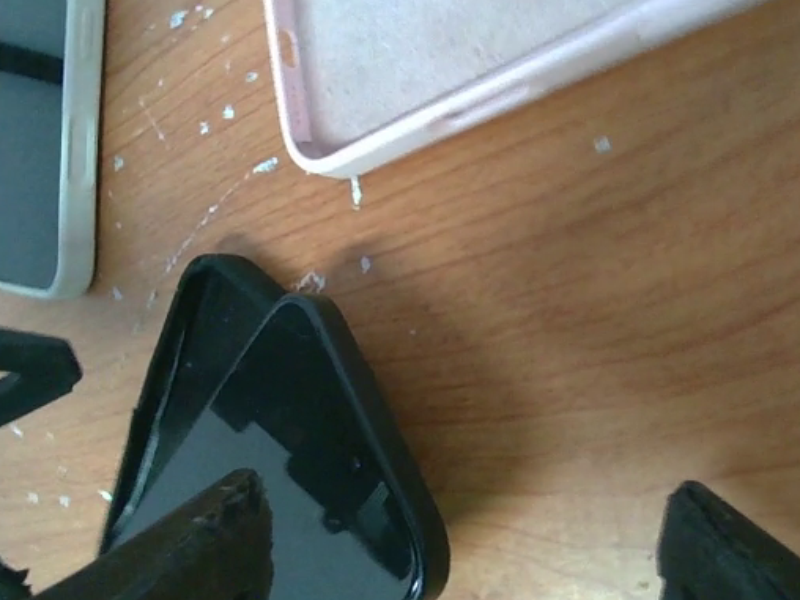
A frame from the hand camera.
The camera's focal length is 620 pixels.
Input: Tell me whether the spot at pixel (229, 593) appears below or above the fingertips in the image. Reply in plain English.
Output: The spot at pixel (229, 593) appears below the fingertips in the image.
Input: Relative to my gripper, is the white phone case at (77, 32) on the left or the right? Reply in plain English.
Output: Left, I think.
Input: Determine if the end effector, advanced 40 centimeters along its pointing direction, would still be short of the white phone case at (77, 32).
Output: nope
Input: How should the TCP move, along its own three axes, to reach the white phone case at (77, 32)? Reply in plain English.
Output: It's 13.7 centimeters to the left, 5.4 centimeters up and 15.8 centimeters forward.
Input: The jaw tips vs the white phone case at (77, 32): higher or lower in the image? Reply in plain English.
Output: In the image, the jaw tips appear lower than the white phone case at (77, 32).
